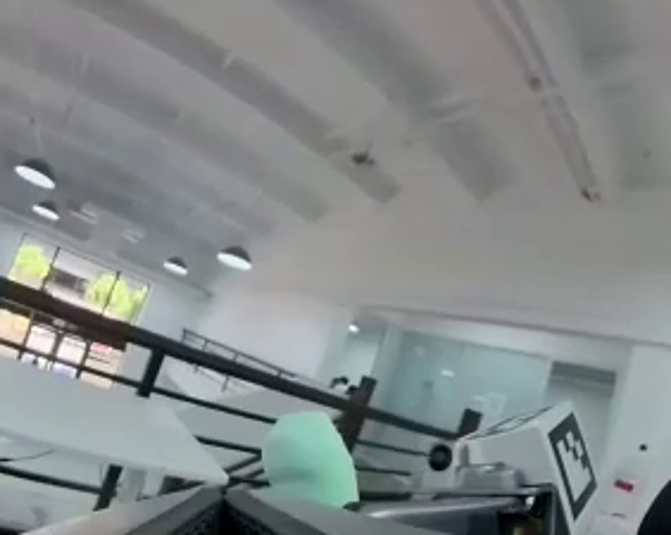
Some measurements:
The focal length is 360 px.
distance camera the soap located at 310,460
(in m) Digits only.
Answer: 0.15
Quick one: the spot at pixel 227,167 or the spot at pixel 439,310, which is farther out from the camera?
Answer: spot at pixel 227,167
Quick check: how far is the soap located at 310,460 from the spot at pixel 227,167? (in m) Digits only.
Answer: 5.40
From this vantage point, how far off is the spot at pixel 179,8? (in m) Digits only.
Answer: 2.90
the spot at pixel 339,139 further from lens than the spot at pixel 331,212
Write 1 for yes and 0 for no.
Answer: 0
Distance of the spot at pixel 101,63 from the lens? (in m) Digits only.
Answer: 3.40
